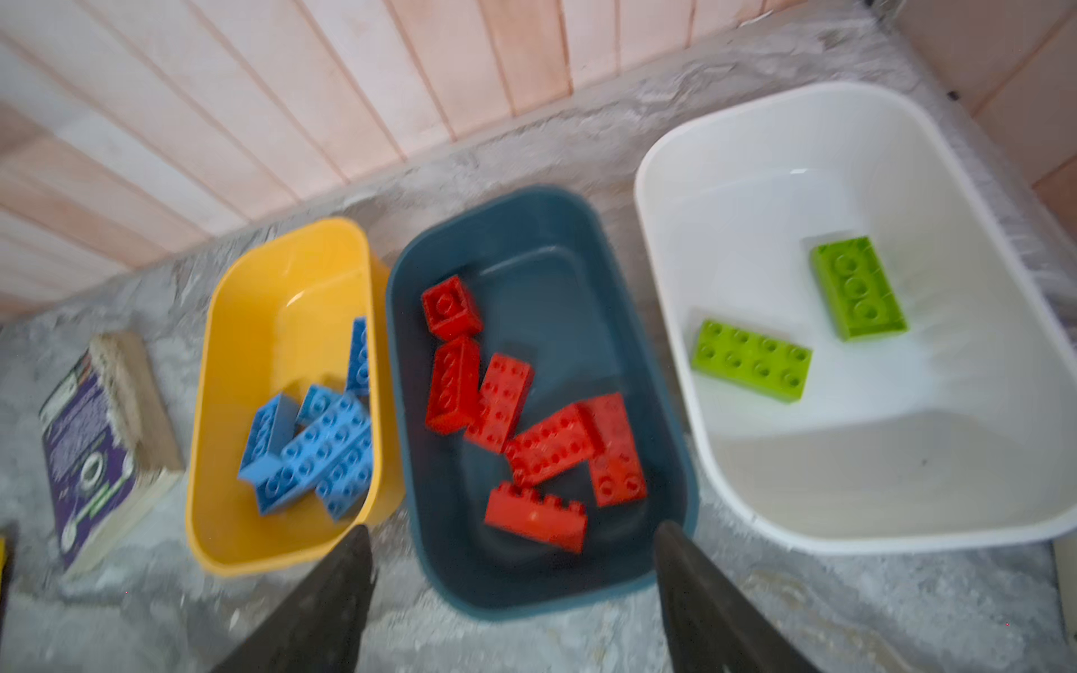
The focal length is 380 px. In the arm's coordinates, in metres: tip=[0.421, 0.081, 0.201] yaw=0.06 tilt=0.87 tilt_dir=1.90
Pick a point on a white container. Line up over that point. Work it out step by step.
White container: pixel (921, 454)
Where the gripper would land: (583, 506)
Offset right in the picture ≈ 0.195 m
Offset up in the picture ≈ 0.027 m
Picture right, in the arm's axes = (cos(yaw), sin(yaw)) = (cos(0.06), sin(0.06)) = (0.998, 0.060)
Picture up, in the arm's axes = (-sin(yaw), cos(yaw)) = (-0.060, 0.998)
Move = offset right × picture right + offset up × picture up = 0.195 × (0.998, 0.060) + 0.027 × (-0.060, 0.998) = (0.193, 0.039) m
Goal = tip + move = (0.421, 0.081) + (0.193, 0.039) = (0.614, 0.120) m
Distance to move = √(0.193² + 0.039²) = 0.197 m
Lined up to begin with (within 0.02 m)? 0.197 ≥ 0.02, so no
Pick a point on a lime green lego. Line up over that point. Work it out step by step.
Lime green lego: pixel (850, 274)
Where the gripper would land: (583, 506)
Offset right in the picture ≈ 0.183 m
Offset up in the picture ≈ 0.133 m
Picture right, in the arm's axes = (cos(yaw), sin(yaw)) = (cos(0.06), sin(0.06)) = (0.998, 0.060)
Picture up, in the arm's axes = (-sin(yaw), cos(yaw)) = (-0.060, 0.998)
Move = offset right × picture right + offset up × picture up = 0.183 × (0.998, 0.060) + 0.133 × (-0.060, 0.998) = (0.175, 0.144) m
Goal = tip + move = (0.421, 0.081) + (0.175, 0.144) = (0.596, 0.225) m
Distance to move = √(0.175² + 0.144²) = 0.227 m
Lined up to begin with (within 0.02 m)? 0.227 ≥ 0.02, so no
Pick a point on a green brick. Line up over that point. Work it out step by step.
Green brick: pixel (764, 363)
Where the gripper would land: (583, 506)
Offset right in the picture ≈ 0.119 m
Offset up in the picture ≈ 0.079 m
Picture right, in the arm's axes = (cos(yaw), sin(yaw)) = (cos(0.06), sin(0.06)) = (0.998, 0.060)
Picture up, in the arm's axes = (-sin(yaw), cos(yaw)) = (-0.060, 0.998)
Move = offset right × picture right + offset up × picture up = 0.119 × (0.998, 0.060) + 0.079 × (-0.060, 0.998) = (0.114, 0.086) m
Goal = tip + move = (0.421, 0.081) + (0.114, 0.086) = (0.535, 0.167) m
Distance to move = √(0.114² + 0.086²) = 0.143 m
Lined up to begin with (within 0.02 m)? 0.143 ≥ 0.02, so no
